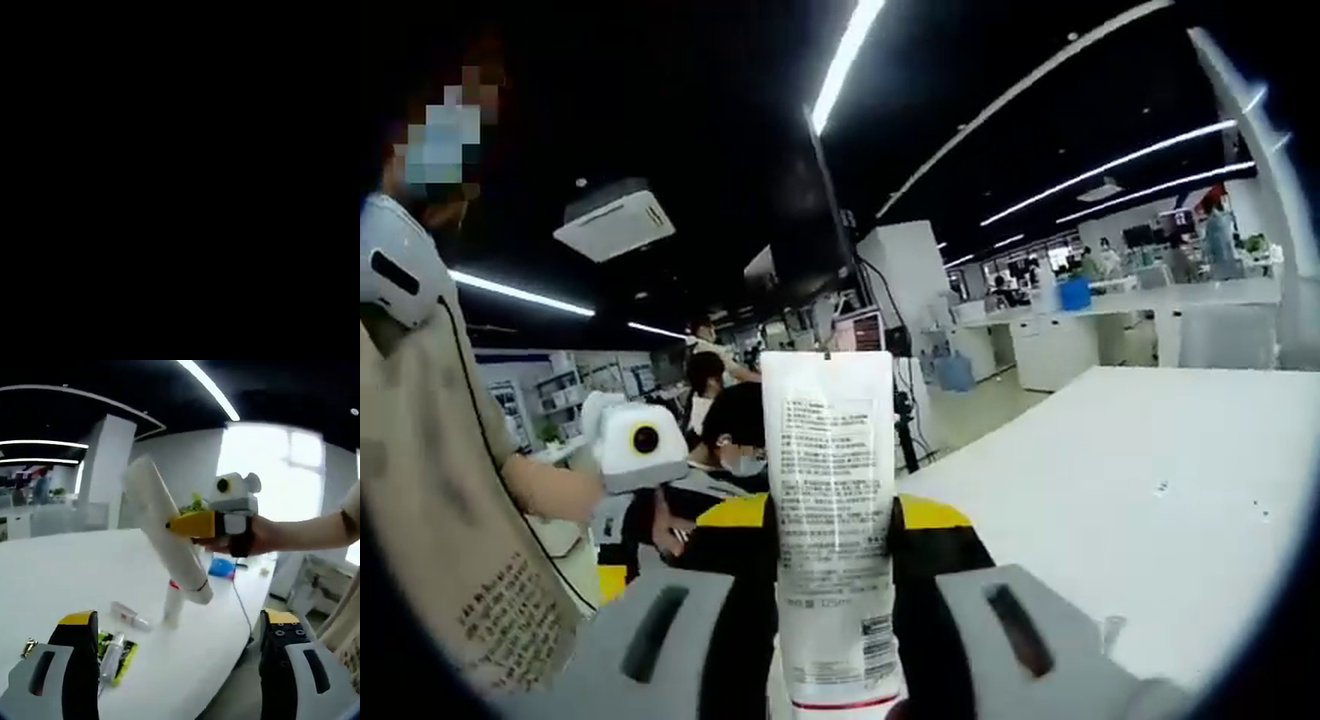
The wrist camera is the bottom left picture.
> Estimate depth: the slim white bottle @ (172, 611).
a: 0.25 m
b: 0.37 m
b: 0.37 m
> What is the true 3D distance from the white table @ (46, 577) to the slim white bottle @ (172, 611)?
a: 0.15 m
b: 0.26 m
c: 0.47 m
c: 0.47 m
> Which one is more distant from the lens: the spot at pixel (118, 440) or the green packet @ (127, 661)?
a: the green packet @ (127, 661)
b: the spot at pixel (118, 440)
b: the spot at pixel (118, 440)
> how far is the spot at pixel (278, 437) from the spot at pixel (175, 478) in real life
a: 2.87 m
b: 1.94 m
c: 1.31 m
b: 1.94 m
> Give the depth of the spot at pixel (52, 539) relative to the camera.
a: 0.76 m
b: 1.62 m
a: 0.76 m
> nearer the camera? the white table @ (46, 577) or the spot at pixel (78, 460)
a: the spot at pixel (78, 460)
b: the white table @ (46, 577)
b: the white table @ (46, 577)
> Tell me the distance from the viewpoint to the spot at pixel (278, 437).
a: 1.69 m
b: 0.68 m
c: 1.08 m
a: 1.69 m
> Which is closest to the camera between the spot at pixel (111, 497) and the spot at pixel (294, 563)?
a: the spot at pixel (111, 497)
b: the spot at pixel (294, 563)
b: the spot at pixel (294, 563)
